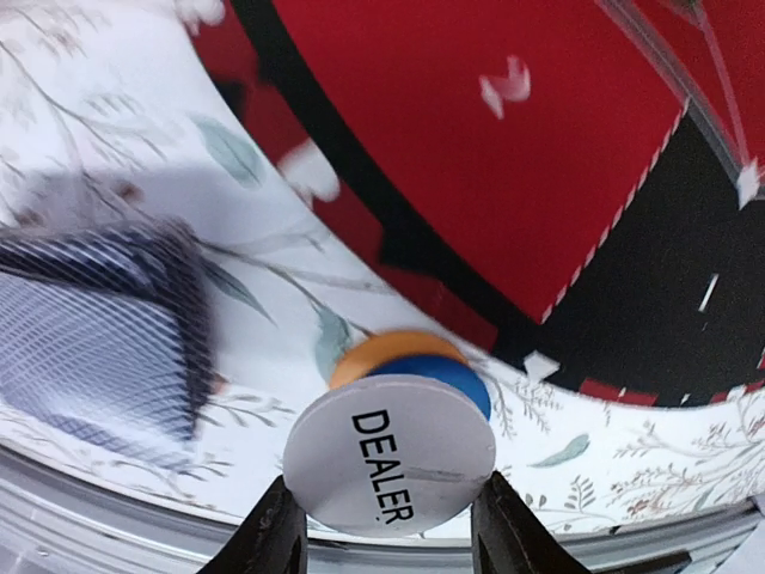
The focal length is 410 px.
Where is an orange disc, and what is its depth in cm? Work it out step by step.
Position in the image: (386, 347)
Edge pixels: (337, 364), (451, 343)
Size in pixels = sqrt((451 - 337)^2 + (364 - 343)^2) = 116 px
True size: about 3.6 cm
Distance = focal length * true size / size in pixels = 410 * 3.6 / 116 = 12.7 cm
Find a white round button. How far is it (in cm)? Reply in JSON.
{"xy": [391, 453], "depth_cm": 7.8}
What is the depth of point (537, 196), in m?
0.108
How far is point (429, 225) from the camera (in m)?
0.110
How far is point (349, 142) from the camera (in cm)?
10.0
